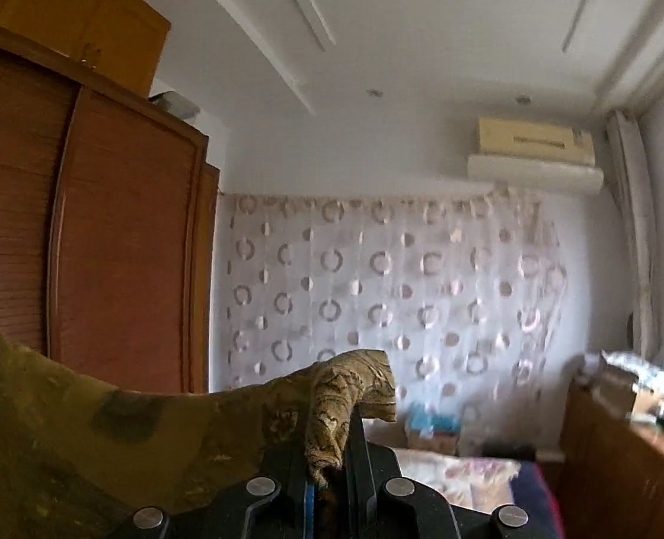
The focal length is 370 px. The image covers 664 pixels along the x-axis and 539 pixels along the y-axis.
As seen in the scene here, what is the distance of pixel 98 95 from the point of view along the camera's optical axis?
37.69 inches

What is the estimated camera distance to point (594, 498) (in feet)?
3.762

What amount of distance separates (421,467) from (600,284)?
1.646 meters

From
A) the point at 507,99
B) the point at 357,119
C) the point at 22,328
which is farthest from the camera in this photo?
the point at 357,119

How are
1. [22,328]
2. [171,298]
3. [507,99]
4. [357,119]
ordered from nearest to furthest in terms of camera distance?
[22,328] → [171,298] → [507,99] → [357,119]

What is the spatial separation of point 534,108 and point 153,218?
232.5 centimetres

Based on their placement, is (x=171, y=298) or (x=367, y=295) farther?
(x=367, y=295)

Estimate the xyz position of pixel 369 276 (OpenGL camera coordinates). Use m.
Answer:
(0.234, -0.045, -2.299)

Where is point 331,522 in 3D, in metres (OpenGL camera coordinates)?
(0.000, -0.061, -0.074)

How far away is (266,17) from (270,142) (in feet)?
3.704

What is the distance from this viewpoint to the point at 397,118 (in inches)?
92.21

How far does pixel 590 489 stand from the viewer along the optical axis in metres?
1.227

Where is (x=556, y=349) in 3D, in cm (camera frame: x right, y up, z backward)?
(140.8, -45.1, -195.7)

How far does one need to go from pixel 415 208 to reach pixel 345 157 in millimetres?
584

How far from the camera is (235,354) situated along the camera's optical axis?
8.230 feet

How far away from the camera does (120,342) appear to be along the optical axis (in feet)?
3.755

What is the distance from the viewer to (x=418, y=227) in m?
2.237

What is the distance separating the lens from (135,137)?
1168mm

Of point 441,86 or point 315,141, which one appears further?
point 315,141

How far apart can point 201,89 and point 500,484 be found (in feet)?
8.953

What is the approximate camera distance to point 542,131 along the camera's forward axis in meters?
1.936

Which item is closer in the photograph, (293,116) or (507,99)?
(507,99)

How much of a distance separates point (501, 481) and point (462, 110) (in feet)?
7.188
